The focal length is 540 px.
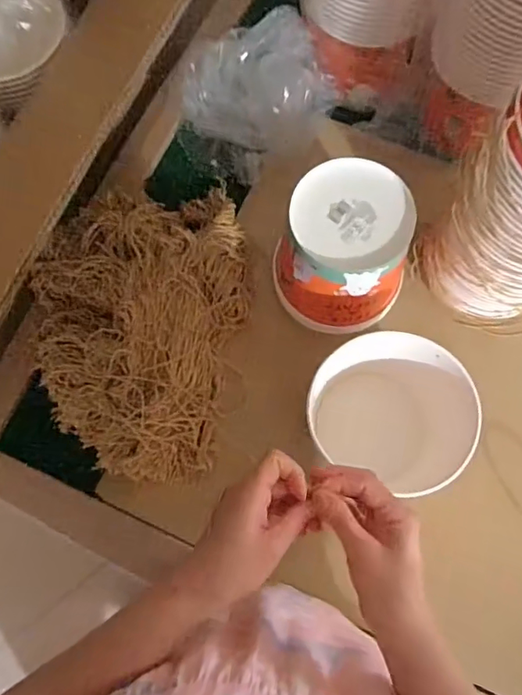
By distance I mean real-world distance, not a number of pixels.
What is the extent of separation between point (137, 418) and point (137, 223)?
25.1 centimetres

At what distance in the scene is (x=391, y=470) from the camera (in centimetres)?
62.2

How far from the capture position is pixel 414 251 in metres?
0.693

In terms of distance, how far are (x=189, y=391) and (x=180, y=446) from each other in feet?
0.212

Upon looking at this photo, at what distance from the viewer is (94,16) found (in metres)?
0.688

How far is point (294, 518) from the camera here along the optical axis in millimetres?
400

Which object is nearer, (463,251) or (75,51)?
(463,251)

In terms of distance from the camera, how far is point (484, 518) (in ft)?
2.124

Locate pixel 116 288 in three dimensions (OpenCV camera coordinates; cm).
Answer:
(-17.6, -7.2, 65.5)

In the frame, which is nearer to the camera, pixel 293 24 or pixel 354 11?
pixel 354 11

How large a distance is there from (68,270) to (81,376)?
0.451 ft

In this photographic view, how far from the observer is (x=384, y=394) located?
2.129 feet

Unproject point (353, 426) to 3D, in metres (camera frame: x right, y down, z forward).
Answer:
(0.110, 0.094, 0.638)

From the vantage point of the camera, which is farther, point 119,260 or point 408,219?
point 119,260

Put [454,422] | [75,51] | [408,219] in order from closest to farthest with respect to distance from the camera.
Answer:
1. [408,219]
2. [454,422]
3. [75,51]

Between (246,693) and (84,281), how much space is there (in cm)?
48.5

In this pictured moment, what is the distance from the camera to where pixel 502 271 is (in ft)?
1.870

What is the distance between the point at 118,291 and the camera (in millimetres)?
653

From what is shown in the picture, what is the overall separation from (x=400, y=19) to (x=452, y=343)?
1.313 feet

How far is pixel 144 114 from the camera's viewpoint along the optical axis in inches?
31.05

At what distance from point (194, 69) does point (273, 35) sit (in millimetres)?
112

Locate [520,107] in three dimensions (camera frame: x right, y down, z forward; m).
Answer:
(0.215, -0.199, 0.446)

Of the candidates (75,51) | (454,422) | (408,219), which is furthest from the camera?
(75,51)
